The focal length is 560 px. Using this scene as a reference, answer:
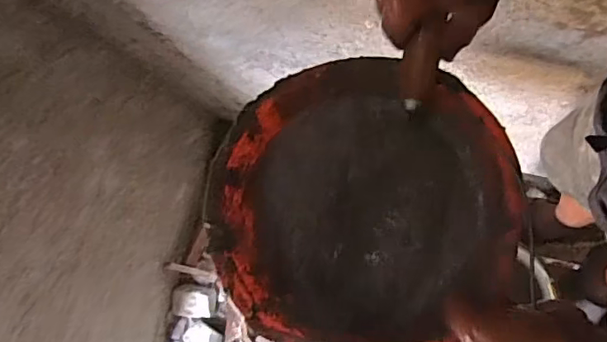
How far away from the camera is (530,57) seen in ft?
4.67

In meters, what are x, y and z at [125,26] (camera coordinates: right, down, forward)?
(-0.607, -0.519, 2.131)

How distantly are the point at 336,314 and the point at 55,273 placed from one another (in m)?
1.98

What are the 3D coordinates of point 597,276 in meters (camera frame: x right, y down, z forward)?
(0.720, 0.262, 1.273)

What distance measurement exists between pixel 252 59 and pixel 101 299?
1354mm

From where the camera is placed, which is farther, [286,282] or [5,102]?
[5,102]

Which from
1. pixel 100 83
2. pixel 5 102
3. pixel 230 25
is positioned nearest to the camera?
pixel 230 25

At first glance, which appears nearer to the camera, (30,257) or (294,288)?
(294,288)

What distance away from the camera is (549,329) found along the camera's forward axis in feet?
1.09

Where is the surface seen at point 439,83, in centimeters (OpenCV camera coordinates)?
(11.2, -7.1, 43.8)

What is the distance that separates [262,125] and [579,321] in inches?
11.16

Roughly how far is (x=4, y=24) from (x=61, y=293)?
97.8cm

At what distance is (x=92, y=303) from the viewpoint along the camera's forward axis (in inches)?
106.07

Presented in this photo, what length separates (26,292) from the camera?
214.2cm

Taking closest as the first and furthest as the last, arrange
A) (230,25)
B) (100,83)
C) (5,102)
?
(230,25) < (5,102) < (100,83)

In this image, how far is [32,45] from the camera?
78.29 inches

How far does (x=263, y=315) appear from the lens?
418mm

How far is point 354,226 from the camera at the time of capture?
0.50 meters

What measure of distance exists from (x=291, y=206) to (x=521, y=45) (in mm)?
1091

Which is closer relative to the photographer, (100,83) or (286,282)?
(286,282)

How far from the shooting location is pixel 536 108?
179.0cm

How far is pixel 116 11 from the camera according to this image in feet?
6.48

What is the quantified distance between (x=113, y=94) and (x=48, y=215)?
1.647ft
